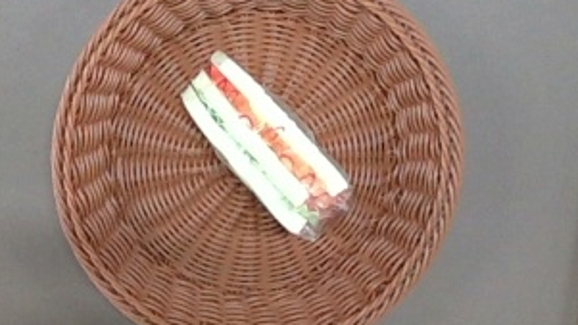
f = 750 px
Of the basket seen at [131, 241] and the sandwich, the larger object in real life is the basket.
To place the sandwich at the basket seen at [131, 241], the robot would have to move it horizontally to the left in the image.
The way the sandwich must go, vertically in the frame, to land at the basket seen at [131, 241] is down.
